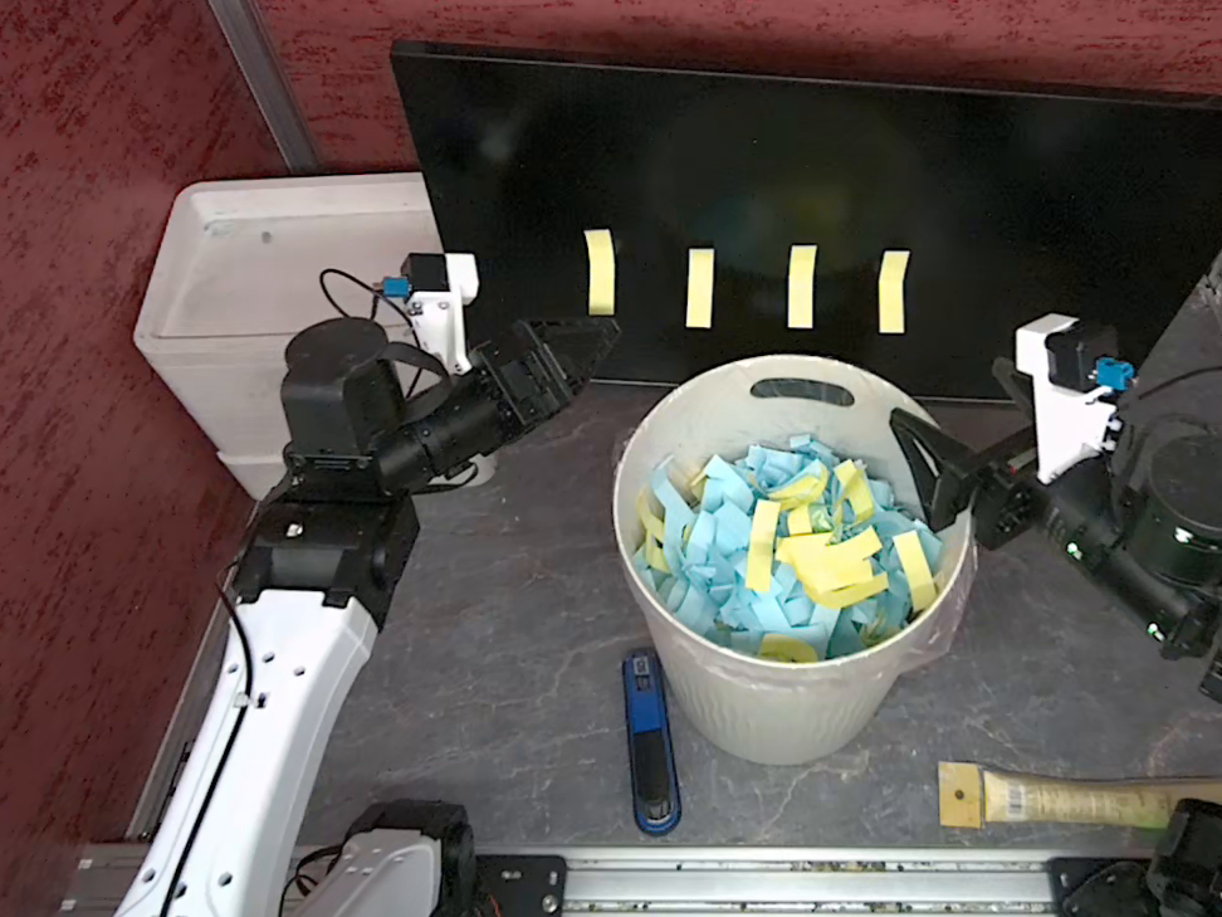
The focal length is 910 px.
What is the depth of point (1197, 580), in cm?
44.3
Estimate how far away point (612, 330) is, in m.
0.657
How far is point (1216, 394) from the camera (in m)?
1.103
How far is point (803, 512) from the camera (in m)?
0.713
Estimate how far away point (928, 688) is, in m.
0.874
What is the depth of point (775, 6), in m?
0.980
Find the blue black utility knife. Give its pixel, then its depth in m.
(646, 705), 0.830 m
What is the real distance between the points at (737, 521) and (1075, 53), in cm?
66.5
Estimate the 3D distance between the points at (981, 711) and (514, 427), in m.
0.539
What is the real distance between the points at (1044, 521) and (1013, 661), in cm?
42.1
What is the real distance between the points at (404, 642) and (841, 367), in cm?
52.2
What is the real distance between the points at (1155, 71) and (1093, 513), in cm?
68.9
